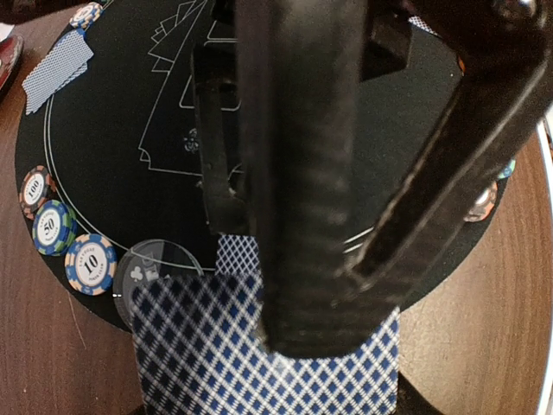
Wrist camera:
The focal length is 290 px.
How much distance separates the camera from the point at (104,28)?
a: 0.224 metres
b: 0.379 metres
a
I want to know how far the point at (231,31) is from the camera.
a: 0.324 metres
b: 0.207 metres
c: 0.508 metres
b
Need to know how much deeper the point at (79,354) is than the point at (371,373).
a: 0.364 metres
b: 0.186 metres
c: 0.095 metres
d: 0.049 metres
c
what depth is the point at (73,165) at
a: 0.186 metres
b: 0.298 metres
a
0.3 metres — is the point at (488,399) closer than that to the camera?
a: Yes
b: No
a
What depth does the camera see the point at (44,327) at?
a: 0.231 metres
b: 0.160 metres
b
